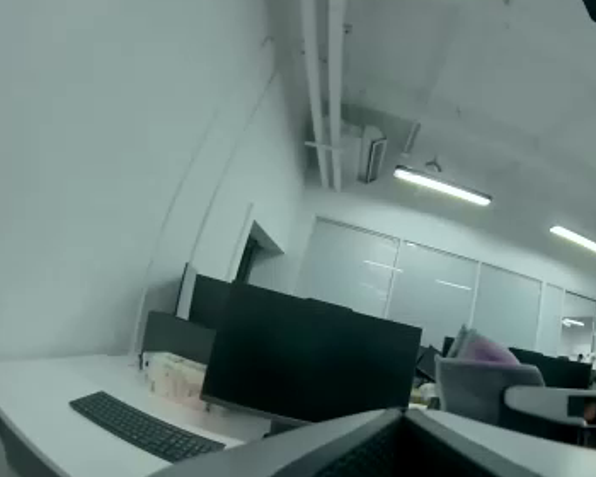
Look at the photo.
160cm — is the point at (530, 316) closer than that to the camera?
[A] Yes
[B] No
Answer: [B]
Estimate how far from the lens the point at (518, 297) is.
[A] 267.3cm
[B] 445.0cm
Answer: [A]
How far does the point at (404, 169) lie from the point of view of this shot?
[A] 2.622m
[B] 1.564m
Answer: [A]
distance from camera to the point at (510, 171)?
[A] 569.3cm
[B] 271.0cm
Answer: [B]
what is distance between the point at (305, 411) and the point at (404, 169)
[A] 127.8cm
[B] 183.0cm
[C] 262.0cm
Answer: [C]
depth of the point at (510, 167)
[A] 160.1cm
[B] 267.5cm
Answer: [B]
